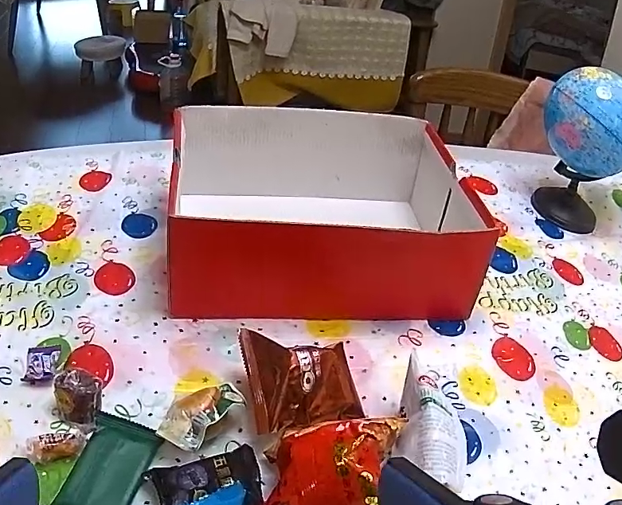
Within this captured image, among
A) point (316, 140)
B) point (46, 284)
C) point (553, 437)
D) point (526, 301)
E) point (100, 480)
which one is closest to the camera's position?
point (100, 480)

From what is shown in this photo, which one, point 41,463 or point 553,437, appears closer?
point 41,463

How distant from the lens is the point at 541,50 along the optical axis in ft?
11.059

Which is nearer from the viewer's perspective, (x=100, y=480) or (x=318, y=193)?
(x=100, y=480)

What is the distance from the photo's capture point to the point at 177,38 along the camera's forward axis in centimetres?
292.3

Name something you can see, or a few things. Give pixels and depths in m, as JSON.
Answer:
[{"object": "green wrapper", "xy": [107, 457], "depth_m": 0.369}, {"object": "red chip bag", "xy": [322, 481], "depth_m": 0.329}, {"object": "balloon tablecloth", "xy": [613, 350], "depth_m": 0.555}, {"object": "brown packet", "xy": [299, 378], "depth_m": 0.409}, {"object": "white sachet", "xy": [434, 424], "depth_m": 0.379}, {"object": "red box", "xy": [326, 271], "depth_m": 0.487}]

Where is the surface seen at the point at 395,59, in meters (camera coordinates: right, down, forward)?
(0.339, -0.739, 2.197)

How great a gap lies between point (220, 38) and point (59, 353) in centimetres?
187.7

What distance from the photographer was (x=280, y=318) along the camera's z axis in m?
0.518

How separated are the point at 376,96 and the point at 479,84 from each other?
1.216 metres

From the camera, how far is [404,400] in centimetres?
41.7

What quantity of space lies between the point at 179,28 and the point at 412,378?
2.905 metres

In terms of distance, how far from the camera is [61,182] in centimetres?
65.5

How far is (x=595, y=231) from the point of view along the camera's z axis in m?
0.737

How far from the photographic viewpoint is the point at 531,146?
1139 mm

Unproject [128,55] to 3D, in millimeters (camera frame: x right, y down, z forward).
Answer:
(-917, -1057, 2918)

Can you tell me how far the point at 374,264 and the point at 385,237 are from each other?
29 millimetres

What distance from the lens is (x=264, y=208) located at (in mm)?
656
